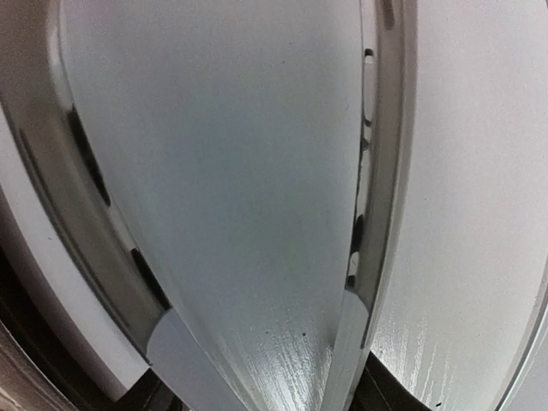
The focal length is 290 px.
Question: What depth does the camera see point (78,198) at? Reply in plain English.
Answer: Its depth is about 0.072 metres.

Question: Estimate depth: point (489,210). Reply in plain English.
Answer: Maybe 0.075 metres.

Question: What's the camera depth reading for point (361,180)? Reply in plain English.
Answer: 0.071 metres or so.

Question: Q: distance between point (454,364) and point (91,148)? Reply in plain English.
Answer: 0.162 metres

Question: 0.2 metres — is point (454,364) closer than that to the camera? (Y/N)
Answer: Y

